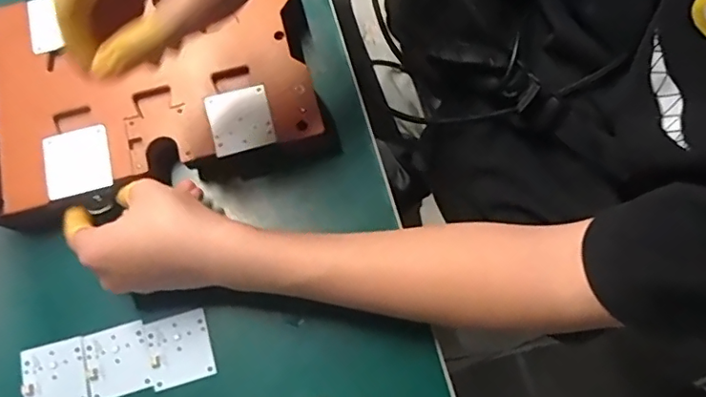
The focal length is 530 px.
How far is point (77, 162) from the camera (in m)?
0.383
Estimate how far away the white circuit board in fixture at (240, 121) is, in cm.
38.6
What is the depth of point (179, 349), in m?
0.377
